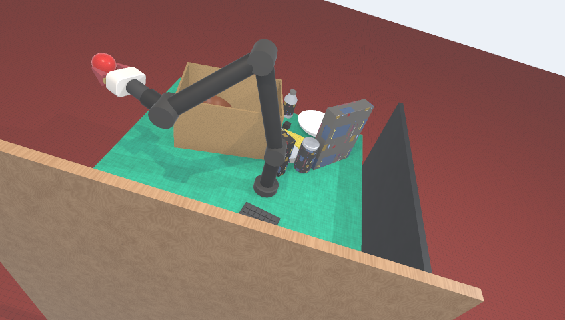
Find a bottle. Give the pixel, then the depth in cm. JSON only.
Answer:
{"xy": [290, 104], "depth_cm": 143.4}

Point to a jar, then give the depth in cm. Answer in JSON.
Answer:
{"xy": [306, 155], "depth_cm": 117.1}

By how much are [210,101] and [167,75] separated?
1500mm

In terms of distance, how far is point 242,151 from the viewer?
121.3 centimetres

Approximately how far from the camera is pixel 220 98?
1313mm

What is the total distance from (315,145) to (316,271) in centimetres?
69.4

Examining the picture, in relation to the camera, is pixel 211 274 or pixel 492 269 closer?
pixel 211 274

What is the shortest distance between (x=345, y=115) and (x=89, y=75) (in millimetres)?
2143

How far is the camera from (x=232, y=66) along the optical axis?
0.786m

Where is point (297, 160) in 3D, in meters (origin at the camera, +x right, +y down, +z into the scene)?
(0.058, 0.001, 1.217)

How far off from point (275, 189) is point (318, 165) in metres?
0.249

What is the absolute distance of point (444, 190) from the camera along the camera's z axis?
2.342 meters

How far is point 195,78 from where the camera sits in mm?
1267

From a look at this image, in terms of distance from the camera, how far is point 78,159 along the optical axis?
178.8 cm

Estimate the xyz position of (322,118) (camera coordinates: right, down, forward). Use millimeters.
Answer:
(192, -201, 1509)

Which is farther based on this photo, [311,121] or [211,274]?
[311,121]

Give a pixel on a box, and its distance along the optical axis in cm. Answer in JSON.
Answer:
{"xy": [340, 131], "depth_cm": 117.7}

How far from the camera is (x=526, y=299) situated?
1.807 metres

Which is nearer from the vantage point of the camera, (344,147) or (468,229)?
(344,147)

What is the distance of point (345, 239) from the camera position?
1.065 metres
